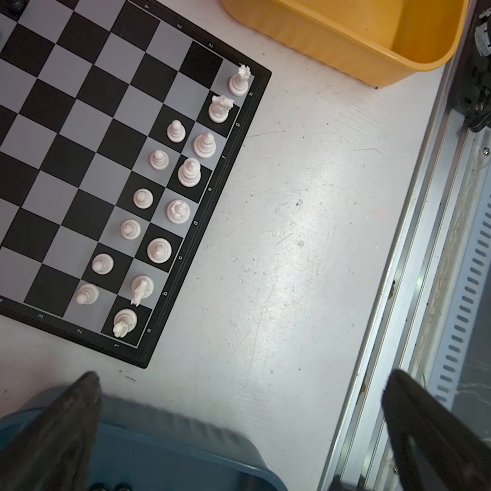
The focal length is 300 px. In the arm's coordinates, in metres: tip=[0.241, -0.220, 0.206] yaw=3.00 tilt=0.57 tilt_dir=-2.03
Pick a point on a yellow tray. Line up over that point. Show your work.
Yellow tray: pixel (372, 11)
Spot straight below the gripper: (194, 292)
Gap right in the picture ≈ 0.193 m
Gap up in the picture ≈ 0.284 m
Picture right, in the arm's axes = (cos(yaw), sin(yaw)) = (cos(3.00), sin(3.00)) = (-0.990, 0.141)
Picture up, in the arm's axes = (-sin(yaw), cos(yaw)) = (-0.141, -0.990)
Move = gap right * picture right + gap up * picture up = 0.193 * (-0.990, 0.141) + 0.284 * (-0.141, -0.990) = (-0.231, -0.254) m
New position = tip + move = (0.241, -0.220) + (-0.231, -0.254) = (0.010, -0.474) m
Length of the move = sqrt((-0.231)^2 + (-0.254)^2) = 0.343 m
Lined up to begin with (within 0.02 m)? 0.343 >= 0.02, so no
